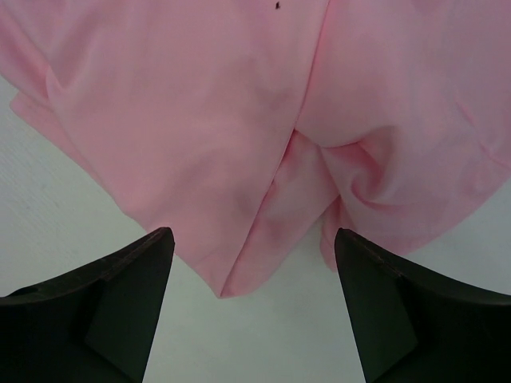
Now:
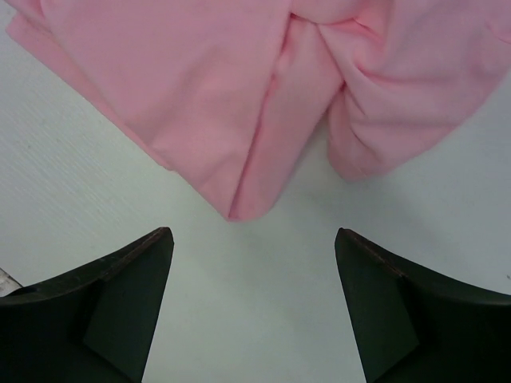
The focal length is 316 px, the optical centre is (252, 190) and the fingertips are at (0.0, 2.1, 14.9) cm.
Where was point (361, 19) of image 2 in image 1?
[364, 145]
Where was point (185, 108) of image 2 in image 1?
[184, 200]
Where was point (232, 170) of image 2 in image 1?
[228, 254]
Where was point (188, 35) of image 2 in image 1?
[192, 136]
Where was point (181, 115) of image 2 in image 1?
[180, 205]
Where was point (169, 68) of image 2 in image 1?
[170, 164]
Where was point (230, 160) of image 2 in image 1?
[226, 248]
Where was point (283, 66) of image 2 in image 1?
[283, 175]
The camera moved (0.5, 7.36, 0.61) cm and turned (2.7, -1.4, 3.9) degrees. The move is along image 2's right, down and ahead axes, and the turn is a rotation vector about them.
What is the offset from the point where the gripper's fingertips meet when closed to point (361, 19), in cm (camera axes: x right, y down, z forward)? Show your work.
Same point in image 1: (364, 145)
Lens distortion: small
Corrected for the turn = (364, 145) rotated by (-2.7, 1.4, -3.9) degrees = (369, 152)
Disparity in y = 152 − 19 = 133 px
Pixels from centre = 152 − 190 = -38 px
Depth = (focal length × move down − pixels from centre × move ahead) / disparity = (316 × 7.36 − (-38) × 0.61) / 133 = (2325.76 − (-23.18)) / 133 = 2348.94 / 133 = 17.7 cm
Right of the camera ≈ 6.2 cm
Down from the camera ≈ -9.7 cm
From the fingertips = (right, down, depth) − fingertips = (6.2, -9.7, 17.7) − (0.0, 2.1, 14.9) = (6.2, -11.8, 2.8) cm
Would closing now pinch that exact spot? no
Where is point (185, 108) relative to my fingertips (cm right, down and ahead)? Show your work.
Same point in image 1: (184, 200)
Lens distortion: small
Corrected for the turn = (184, 200) rotated by (-2.7, 1.4, -3.9) degrees = (193, 219)
Disparity in y = 219 − 108 = 111 px
Pixels from centre = 219 − 190 = 29 px
Depth = (focal length × move down − pixels from centre × move ahead) / disparity = (316 × 7.36 − 29 × 0.61) / 111 = (2325.76 − 17.69) / 111 = 2308.07 / 111 = 20.8 cm
Right of the camera = (x − centre x) × depth / focal length = (185 − 252) × 20.8 / 316 = -4.4 cm
Down from the camera = (y − centre y) × depth / focal length = (108 − 190) × 20.8 / 316 = -5.4 cm
From the fingertips = (right, down, depth) − fingertips = (-4.4, -5.4, 20.8) − (0.0, 2.1, 14.9) = (-4.4, -7.5, 5.9) cm
Would closing now pinch that exact spot? no
